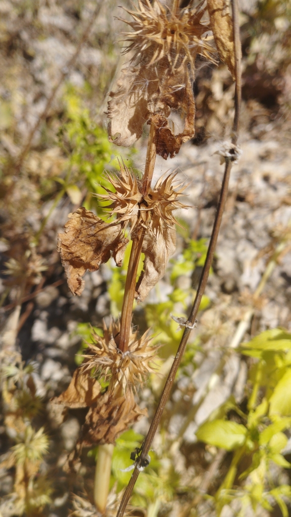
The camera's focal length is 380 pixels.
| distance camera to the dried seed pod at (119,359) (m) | 0.169 |
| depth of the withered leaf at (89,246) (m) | 0.157 |
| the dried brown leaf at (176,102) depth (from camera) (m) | 0.148 |
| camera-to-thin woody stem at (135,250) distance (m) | 0.158 |
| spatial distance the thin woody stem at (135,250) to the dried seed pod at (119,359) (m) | 0.050 |
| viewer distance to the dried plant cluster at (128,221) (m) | 0.153 |
